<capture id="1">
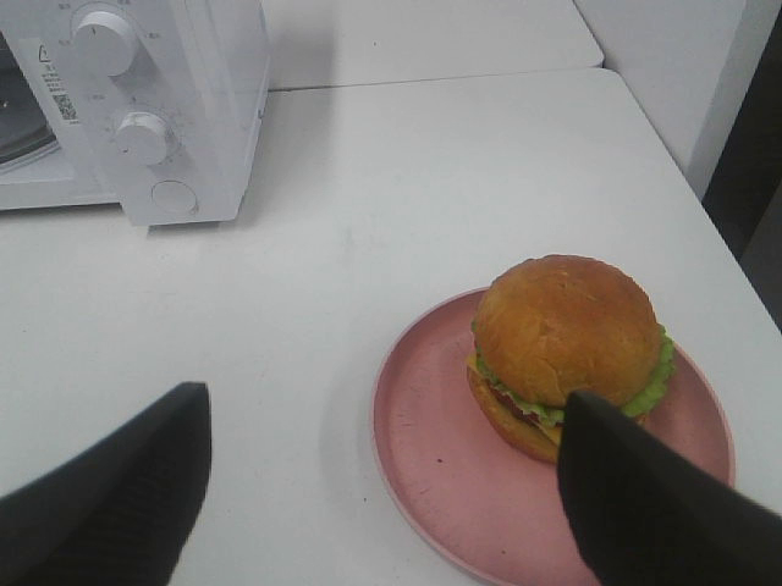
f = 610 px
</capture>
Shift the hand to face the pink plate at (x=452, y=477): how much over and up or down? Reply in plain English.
In the wrist camera view, aligning the jaws with the pink plate at (x=452, y=477) takes a move of 4.0 centimeters to the right and 17.4 centimeters down.
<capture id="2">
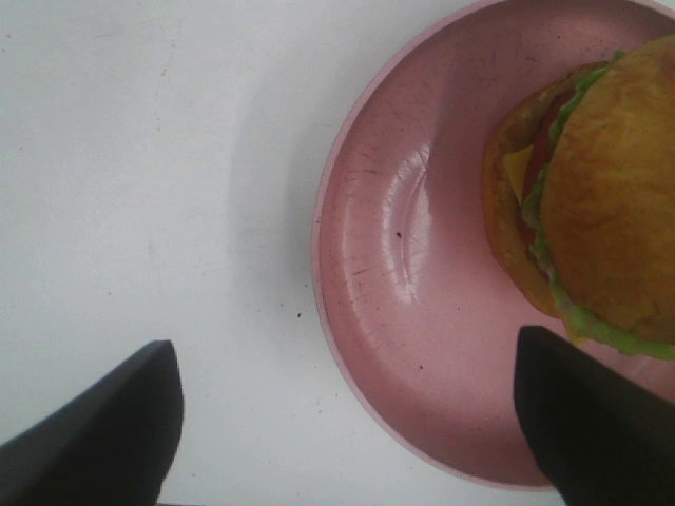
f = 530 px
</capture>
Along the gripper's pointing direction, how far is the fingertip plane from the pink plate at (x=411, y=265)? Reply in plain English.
In the pointing direction, the distance still to close between the jaws and the pink plate at (x=411, y=265) is 11.1 centimeters.
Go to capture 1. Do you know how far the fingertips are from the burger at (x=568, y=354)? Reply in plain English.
Measured at the fingertips, my distance to the burger at (x=568, y=354) is 21.9 centimeters.
